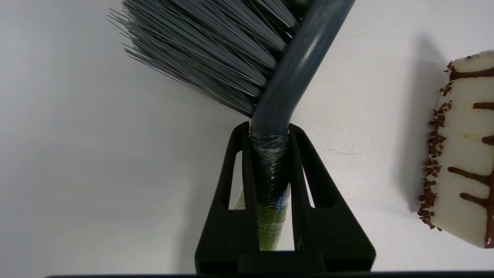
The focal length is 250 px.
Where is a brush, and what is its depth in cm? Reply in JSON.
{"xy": [286, 77], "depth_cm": 9.7}
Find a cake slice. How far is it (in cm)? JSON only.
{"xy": [463, 146], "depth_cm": 13.0}
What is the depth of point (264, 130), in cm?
10.6
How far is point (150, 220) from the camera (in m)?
0.158
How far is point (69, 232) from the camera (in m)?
0.157
